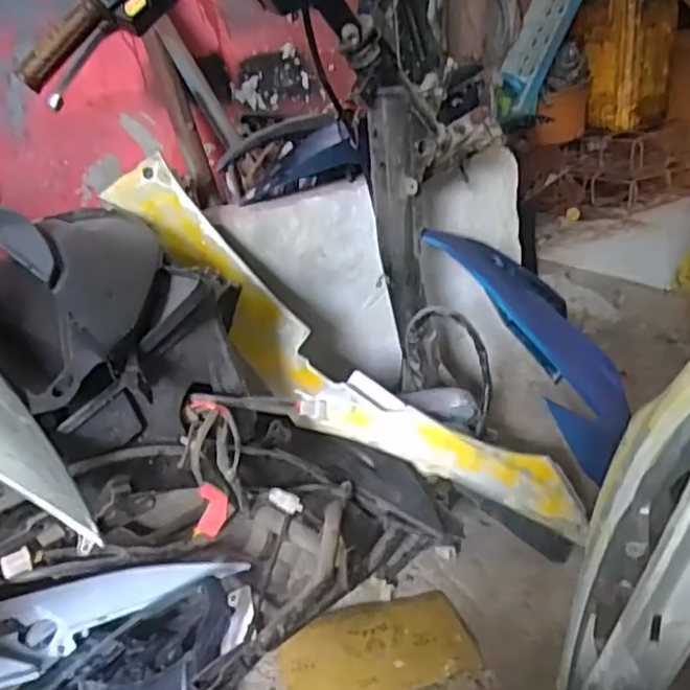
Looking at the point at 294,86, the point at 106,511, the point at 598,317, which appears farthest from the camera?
the point at 294,86

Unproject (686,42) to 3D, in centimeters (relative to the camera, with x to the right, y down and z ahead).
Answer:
(99.6, -88.3, 207.1)

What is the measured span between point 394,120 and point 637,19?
4.731ft

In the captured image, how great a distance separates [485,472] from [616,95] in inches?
62.04

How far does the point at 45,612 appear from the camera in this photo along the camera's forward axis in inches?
34.59

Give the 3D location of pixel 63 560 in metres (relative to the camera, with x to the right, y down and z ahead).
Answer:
(-0.238, 0.183, 0.600)

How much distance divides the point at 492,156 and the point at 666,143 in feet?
3.891

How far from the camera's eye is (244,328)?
973 mm

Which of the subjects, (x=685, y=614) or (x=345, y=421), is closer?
(x=685, y=614)

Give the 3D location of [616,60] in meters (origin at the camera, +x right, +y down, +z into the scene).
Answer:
(0.775, -0.814, 2.027)

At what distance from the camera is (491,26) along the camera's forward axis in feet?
6.627

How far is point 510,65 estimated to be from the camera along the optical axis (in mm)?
1988

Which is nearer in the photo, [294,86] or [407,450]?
[407,450]

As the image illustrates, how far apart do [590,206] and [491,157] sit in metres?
0.948

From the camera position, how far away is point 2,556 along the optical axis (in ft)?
1.871

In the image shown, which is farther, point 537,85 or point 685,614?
point 537,85

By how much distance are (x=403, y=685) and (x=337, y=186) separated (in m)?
0.719

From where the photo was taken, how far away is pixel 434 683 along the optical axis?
2.683 ft

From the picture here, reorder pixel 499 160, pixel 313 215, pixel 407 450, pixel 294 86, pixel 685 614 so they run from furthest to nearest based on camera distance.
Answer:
pixel 294 86
pixel 499 160
pixel 313 215
pixel 407 450
pixel 685 614

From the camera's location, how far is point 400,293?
1.017 meters

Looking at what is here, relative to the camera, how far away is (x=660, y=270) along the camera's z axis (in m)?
1.628

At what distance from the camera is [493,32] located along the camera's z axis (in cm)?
203.1

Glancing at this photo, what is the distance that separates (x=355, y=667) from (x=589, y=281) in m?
1.130
